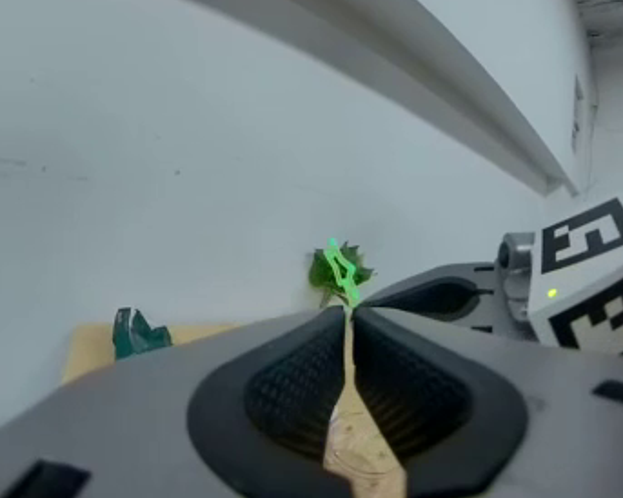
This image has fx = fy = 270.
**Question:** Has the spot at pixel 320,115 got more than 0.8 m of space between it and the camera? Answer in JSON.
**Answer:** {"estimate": false}

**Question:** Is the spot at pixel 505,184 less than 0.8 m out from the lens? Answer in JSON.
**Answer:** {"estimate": false}

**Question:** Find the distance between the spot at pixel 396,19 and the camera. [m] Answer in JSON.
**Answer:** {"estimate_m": 0.459}

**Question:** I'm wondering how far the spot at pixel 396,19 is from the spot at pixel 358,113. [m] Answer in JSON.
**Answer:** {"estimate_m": 0.249}

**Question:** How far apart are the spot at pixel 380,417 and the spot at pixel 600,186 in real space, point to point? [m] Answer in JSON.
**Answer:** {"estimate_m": 3.061}

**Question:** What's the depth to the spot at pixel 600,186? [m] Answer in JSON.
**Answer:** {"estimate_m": 1.667}

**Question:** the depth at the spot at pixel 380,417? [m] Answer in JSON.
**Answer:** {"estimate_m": 0.099}

